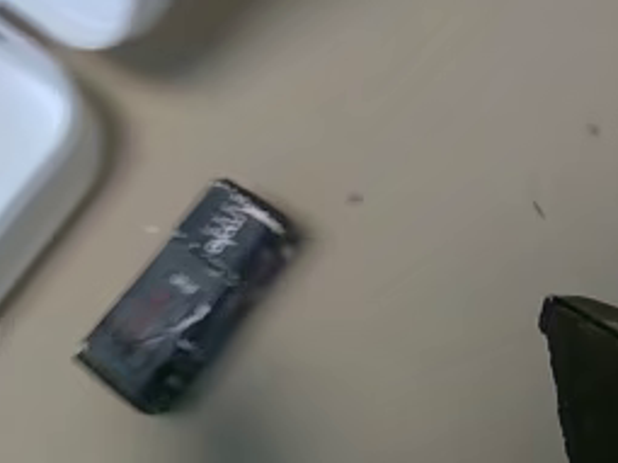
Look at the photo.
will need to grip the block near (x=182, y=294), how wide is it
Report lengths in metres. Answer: Approximately 0.021 m.
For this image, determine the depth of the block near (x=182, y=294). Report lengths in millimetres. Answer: Approximately 169 mm.
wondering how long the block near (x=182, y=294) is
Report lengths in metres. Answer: Approximately 0.043 m.
